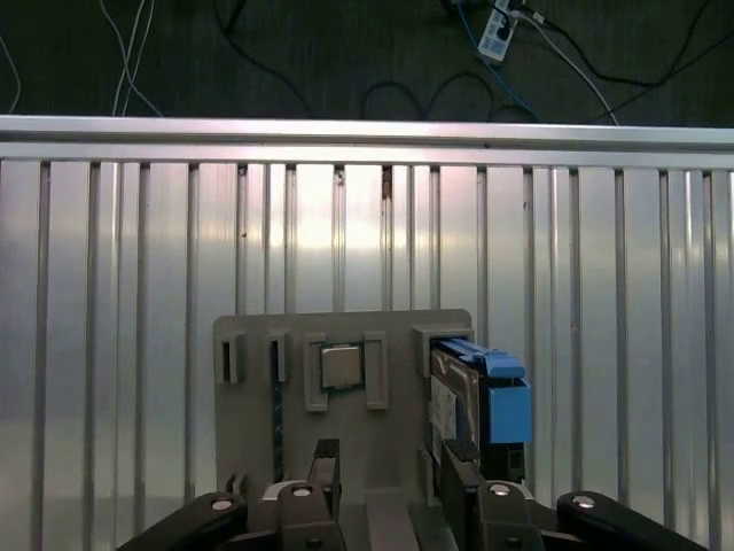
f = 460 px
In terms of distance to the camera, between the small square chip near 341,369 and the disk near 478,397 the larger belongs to the small square chip.
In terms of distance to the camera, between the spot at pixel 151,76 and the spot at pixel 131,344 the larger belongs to the spot at pixel 151,76.
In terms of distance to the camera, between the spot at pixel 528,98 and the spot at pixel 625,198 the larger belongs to the spot at pixel 528,98.
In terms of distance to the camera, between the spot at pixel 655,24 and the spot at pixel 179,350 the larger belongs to the spot at pixel 655,24.
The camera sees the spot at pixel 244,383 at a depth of 36.0 centimetres.
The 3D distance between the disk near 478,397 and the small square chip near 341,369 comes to 15.4 centimetres.
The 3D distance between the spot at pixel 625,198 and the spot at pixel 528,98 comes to 101.0 centimetres.
